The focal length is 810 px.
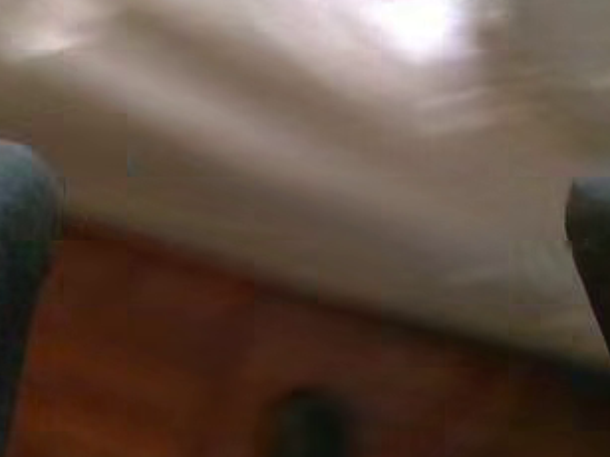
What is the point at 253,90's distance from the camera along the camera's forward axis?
30.7cm

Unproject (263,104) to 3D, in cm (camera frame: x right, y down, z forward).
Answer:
(-1.7, -4.8, 30.9)

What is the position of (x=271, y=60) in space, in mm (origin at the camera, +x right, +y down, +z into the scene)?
(-14, -64, 302)

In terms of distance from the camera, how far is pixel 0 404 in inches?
3.18

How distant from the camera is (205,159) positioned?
327 mm

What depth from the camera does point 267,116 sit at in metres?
0.311

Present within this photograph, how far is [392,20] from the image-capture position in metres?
0.297

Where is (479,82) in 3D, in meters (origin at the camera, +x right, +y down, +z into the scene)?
(0.062, -0.053, 0.289)

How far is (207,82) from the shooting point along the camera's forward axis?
1.012 ft

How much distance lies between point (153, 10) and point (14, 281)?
0.240 metres

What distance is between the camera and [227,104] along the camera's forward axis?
31.1 cm

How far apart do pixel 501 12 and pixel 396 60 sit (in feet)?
0.155

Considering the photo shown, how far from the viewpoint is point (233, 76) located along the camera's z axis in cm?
30.6

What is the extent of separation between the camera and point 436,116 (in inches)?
11.73
